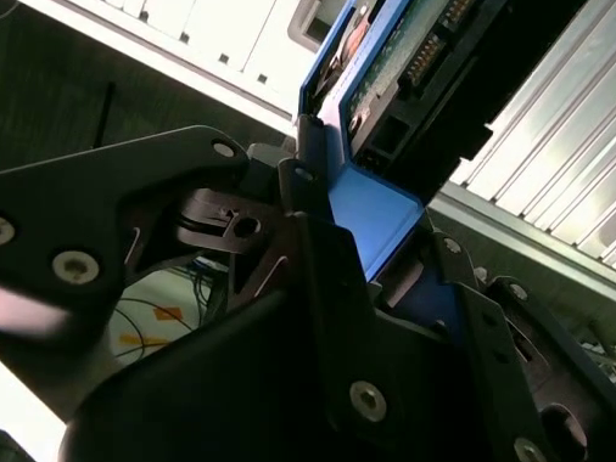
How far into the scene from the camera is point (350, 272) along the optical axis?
9.0 cm

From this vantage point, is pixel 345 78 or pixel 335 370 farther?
pixel 345 78

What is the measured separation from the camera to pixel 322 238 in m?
0.093

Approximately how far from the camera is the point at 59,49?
1.272 meters

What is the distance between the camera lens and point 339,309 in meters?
0.080

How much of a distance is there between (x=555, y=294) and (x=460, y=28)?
1771 mm

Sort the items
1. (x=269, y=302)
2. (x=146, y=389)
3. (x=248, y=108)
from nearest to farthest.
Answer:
(x=146, y=389) < (x=269, y=302) < (x=248, y=108)

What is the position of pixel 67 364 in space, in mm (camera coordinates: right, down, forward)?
(-34, 19, 70)

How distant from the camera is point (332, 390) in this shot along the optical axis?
6.7 cm

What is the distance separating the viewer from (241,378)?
0.225 feet

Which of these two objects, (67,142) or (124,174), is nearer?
(124,174)

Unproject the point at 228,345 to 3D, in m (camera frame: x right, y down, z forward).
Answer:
(-0.012, 0.017, 0.072)

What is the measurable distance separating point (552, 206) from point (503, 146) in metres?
0.097

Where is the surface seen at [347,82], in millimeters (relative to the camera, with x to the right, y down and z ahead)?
(14, -51, 163)

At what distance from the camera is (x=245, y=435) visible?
2.46 inches

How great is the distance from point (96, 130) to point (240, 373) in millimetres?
1486

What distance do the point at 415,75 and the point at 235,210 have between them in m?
0.056

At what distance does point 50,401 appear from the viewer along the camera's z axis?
2.57 inches

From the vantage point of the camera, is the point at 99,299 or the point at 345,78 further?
the point at 345,78

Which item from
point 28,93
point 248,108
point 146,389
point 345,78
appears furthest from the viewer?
point 28,93

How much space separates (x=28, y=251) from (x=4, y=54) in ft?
5.016

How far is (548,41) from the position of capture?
107 millimetres

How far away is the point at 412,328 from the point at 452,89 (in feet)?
0.195
